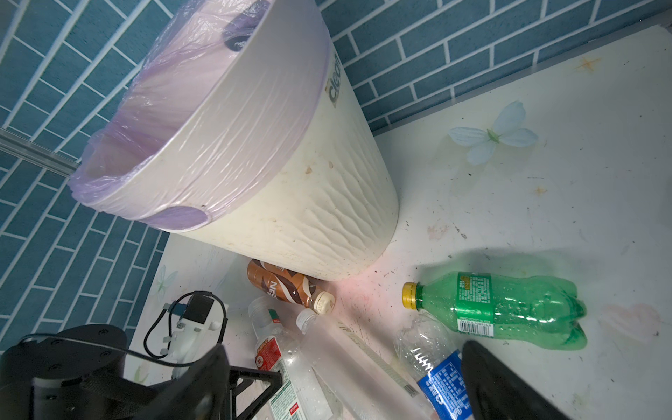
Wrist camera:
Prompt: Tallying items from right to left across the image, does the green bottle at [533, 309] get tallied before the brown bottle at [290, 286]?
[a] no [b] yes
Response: b

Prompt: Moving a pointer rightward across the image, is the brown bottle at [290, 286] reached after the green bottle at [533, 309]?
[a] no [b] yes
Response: a

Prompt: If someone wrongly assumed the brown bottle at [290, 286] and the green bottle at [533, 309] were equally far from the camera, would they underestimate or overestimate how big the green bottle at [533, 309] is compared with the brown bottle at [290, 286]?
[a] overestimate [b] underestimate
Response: a

